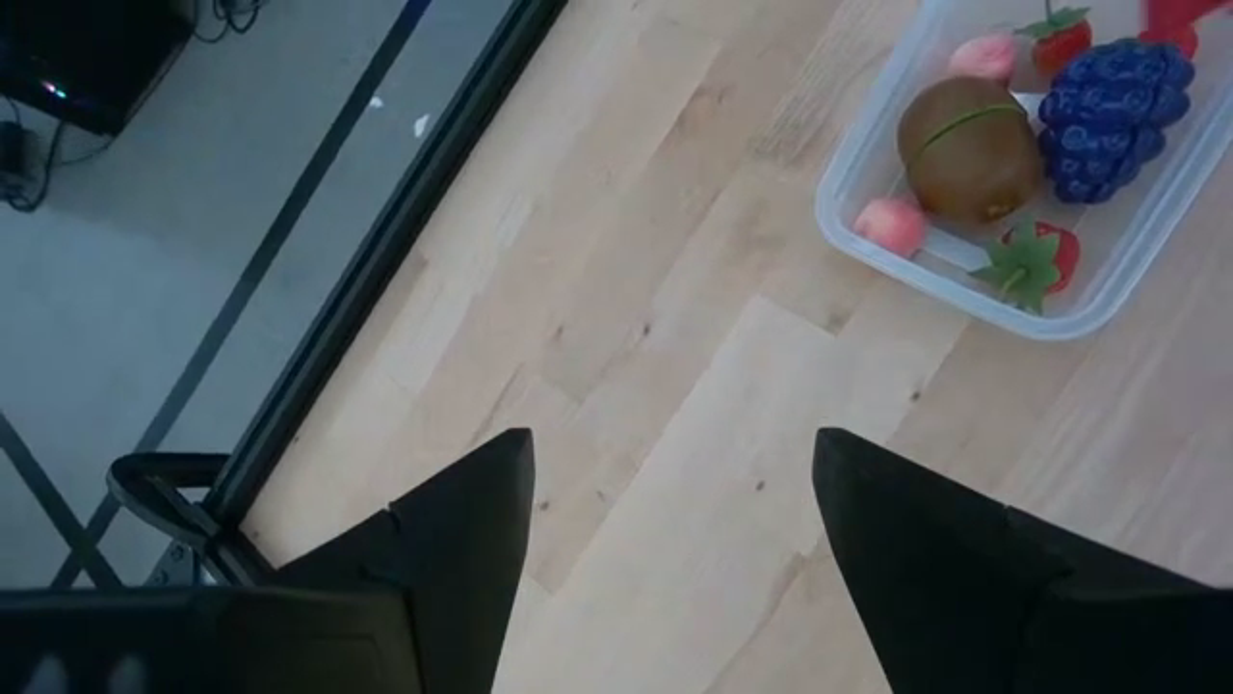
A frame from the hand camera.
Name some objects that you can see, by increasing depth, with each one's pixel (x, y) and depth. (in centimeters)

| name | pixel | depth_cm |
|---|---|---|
| blue grape bunch | [1106, 114] | 24.8 |
| red strawberry | [1031, 261] | 25.7 |
| brown kiwi | [968, 151] | 25.9 |
| red strawberry | [1185, 39] | 26.2 |
| red strawberry | [1066, 33] | 27.1 |
| clear plastic container | [1120, 238] | 27.4 |
| pink toy fruit | [898, 226] | 27.8 |
| pink toy fruit | [989, 56] | 27.9 |
| black computer | [89, 64] | 179.7 |

